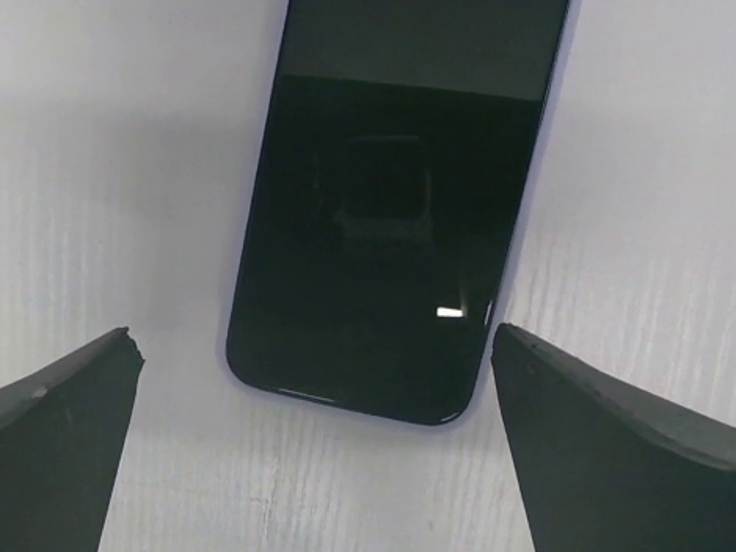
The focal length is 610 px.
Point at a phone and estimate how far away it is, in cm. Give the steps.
Pixel: (424, 27)
Opposite edges: (268, 108), (530, 160)
Size in pixels = √((530 − 268)² + (160 − 108)²) = 267 px
Real size ≈ 7.0 cm
Distance from the camera = focal length × real size ÷ size in pixels = 610 × 7.0 ÷ 267 = 16.0 cm
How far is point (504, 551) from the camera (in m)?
0.188
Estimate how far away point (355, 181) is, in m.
0.164
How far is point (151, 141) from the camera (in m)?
0.175
